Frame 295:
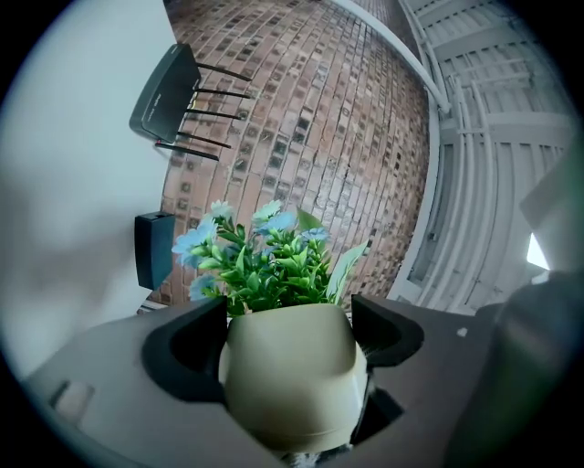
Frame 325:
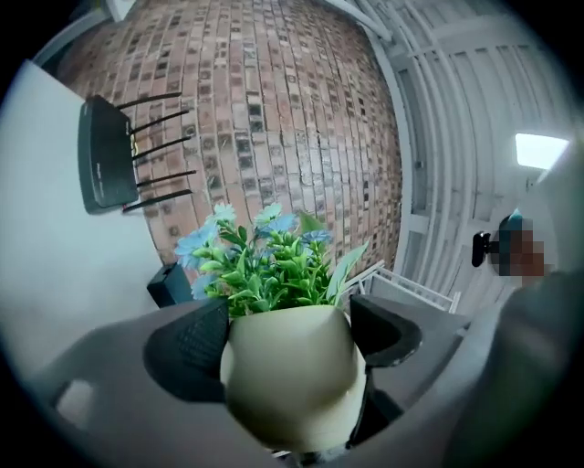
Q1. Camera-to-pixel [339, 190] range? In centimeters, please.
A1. Estimated at 66.2 centimeters.

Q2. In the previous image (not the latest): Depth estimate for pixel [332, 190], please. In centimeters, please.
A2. 60.7 centimeters or so.

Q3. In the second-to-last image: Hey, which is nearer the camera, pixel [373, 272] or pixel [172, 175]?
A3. Pixel [172, 175] is closest.

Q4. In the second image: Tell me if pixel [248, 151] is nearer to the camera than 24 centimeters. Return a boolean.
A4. false

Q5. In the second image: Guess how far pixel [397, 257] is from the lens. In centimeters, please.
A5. I'd estimate 118.9 centimeters.

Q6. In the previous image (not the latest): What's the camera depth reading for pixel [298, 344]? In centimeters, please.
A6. Pixel [298, 344] sits about 5.4 centimeters away.

